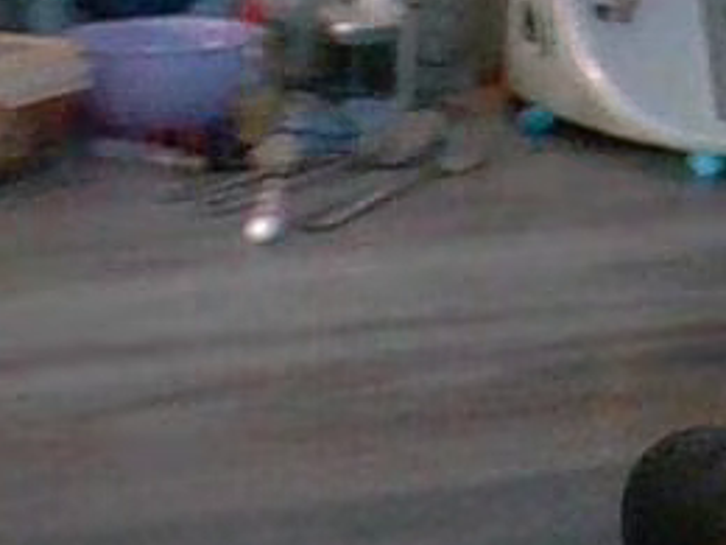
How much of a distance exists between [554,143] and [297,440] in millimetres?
415

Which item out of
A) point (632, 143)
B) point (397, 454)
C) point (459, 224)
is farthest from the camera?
point (632, 143)

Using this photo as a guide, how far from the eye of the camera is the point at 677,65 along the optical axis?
65.6 centimetres

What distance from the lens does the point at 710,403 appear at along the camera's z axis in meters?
0.386

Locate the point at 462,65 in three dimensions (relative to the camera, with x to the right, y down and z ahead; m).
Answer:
(0.069, -0.149, 0.876)

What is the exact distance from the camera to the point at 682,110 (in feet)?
2.120

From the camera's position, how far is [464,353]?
41.6 cm

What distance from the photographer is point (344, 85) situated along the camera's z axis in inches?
30.60

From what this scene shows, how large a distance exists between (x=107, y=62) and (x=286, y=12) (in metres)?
0.171

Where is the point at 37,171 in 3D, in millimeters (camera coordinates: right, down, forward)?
(-186, -58, 644)

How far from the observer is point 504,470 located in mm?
336

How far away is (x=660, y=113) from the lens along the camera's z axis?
0.644 metres

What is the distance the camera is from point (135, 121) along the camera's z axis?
2.260 ft

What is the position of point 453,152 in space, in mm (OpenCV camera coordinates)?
(51, -69, 692)

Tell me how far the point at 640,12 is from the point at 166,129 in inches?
10.73

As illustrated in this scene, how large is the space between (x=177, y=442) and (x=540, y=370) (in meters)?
0.134

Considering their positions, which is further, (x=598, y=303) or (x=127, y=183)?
(x=127, y=183)

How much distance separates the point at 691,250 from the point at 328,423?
244mm

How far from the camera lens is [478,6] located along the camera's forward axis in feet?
2.838

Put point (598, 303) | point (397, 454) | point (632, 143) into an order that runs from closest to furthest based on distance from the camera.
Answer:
point (397, 454) < point (598, 303) < point (632, 143)

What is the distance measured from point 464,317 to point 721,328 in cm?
9.5

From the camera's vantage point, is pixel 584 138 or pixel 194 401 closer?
pixel 194 401

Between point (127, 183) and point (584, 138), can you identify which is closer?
point (127, 183)
